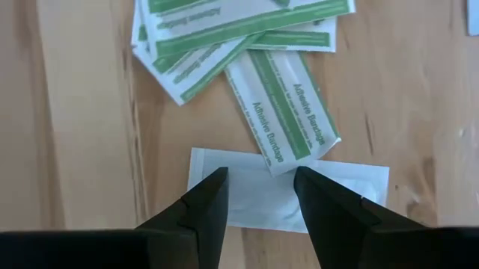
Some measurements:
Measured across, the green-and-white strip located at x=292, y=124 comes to 3.3 cm.
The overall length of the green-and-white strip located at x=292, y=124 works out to 5.3 cm.
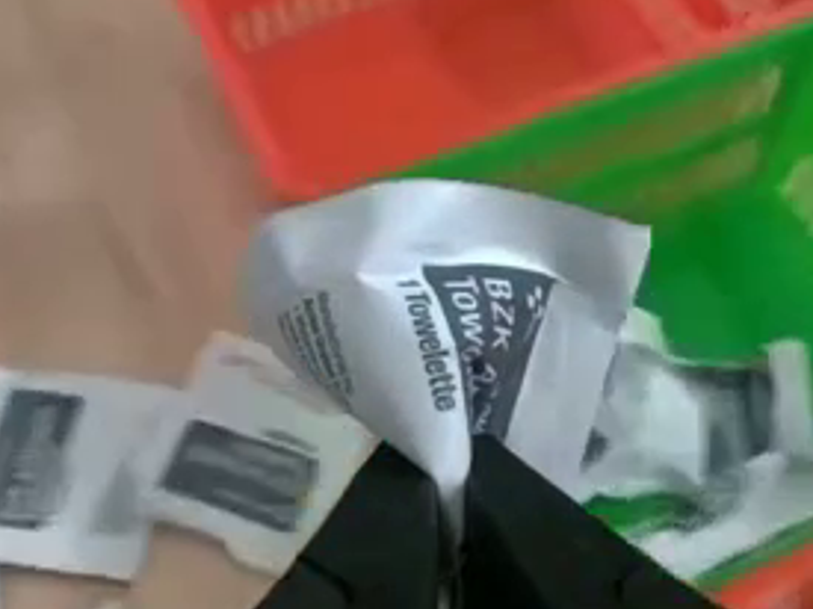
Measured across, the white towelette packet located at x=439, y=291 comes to 4.5 cm.
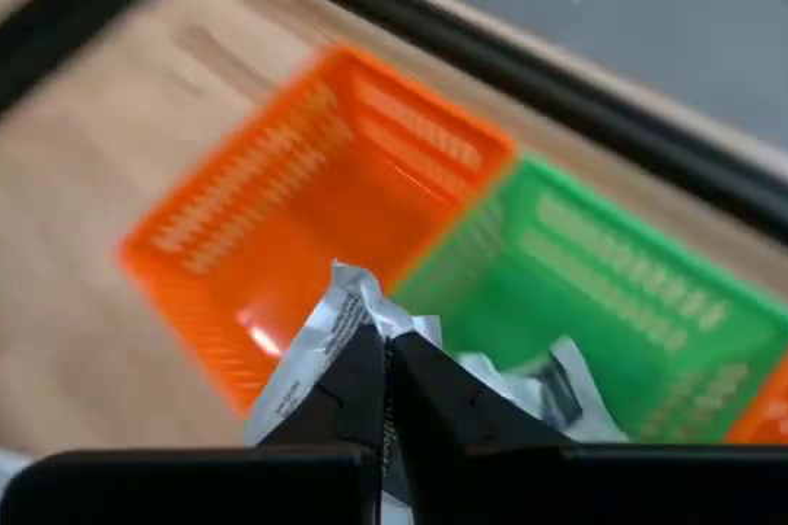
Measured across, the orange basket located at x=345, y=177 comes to 9.3 cm.
